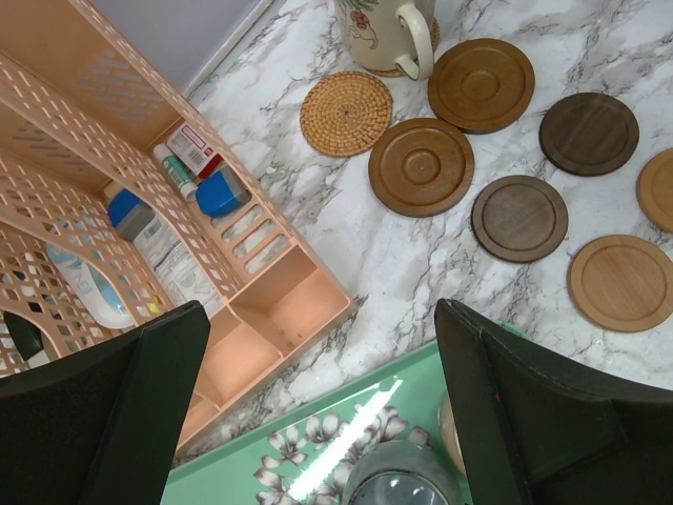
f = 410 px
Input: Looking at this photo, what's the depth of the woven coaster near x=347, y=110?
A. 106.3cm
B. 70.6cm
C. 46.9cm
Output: C. 46.9cm
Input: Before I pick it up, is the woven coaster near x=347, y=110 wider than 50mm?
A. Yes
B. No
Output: A. Yes
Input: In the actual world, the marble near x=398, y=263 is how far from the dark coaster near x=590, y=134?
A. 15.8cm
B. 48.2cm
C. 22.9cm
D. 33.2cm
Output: C. 22.9cm
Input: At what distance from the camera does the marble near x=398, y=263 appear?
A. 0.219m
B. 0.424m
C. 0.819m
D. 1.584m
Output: B. 0.424m
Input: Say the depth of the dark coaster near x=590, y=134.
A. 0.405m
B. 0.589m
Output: A. 0.405m
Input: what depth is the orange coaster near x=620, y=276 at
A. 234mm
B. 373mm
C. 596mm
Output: B. 373mm
